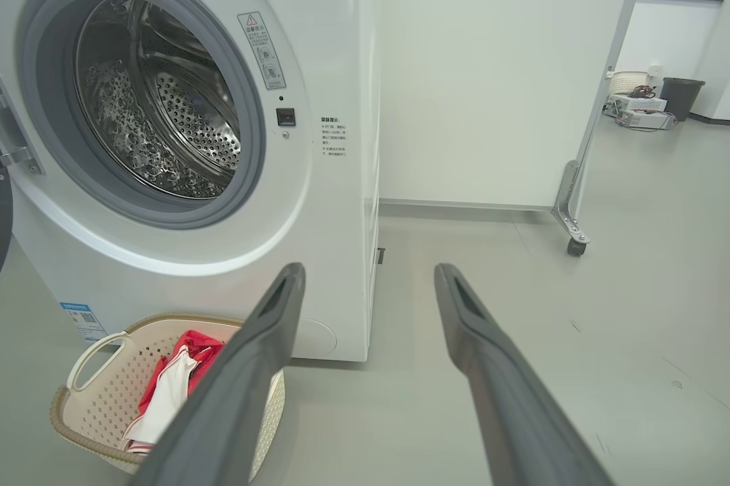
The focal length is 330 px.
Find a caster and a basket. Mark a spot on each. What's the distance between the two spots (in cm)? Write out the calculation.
Caster: pixel (574, 247), depth ≈ 94.9 cm
Basket: pixel (94, 407), depth ≈ 47.6 cm
Offset across the image ≈ 105.9 cm
Depth offset = 94.9 - 47.6 = 47.3 cm
Distance = sqrt(offset across the image^2 + depth offset^2) = sqrt(105.9^2 + 47.3^2) = 116.0 cm
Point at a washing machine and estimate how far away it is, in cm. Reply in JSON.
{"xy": [151, 129], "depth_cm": 66.9}
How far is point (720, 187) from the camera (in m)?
1.37
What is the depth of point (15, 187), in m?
0.47
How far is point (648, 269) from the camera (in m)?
0.90
